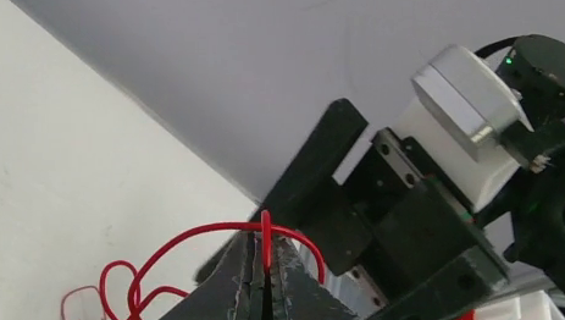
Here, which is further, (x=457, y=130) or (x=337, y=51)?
(x=337, y=51)

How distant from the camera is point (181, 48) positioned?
672mm

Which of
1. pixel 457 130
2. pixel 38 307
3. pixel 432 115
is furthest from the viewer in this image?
pixel 38 307

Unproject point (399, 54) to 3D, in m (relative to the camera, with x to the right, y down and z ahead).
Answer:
(0.137, -0.123, 0.626)

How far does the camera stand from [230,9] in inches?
24.64

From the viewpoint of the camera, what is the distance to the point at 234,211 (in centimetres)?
72.0

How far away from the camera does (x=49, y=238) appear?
51.6 centimetres

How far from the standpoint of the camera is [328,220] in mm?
306

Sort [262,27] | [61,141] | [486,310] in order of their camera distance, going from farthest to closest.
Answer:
1. [486,310]
2. [262,27]
3. [61,141]

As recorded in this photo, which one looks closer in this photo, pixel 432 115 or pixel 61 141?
pixel 432 115

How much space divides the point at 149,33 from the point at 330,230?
453 mm

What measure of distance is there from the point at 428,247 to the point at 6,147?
0.444 meters

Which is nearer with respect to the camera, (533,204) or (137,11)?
(533,204)

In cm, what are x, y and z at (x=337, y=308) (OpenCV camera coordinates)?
(0.9, 2.5, 8.8)

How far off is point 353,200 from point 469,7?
1.210 feet

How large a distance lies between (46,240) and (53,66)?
219mm

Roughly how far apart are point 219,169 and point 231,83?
151 millimetres

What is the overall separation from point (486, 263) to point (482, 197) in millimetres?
32

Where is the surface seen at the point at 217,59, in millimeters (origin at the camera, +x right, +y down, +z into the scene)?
(-82, -126, 673)

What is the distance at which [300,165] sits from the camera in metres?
0.285

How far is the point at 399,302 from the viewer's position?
252mm

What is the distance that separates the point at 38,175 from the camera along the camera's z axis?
0.540 meters

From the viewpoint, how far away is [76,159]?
1.905 feet
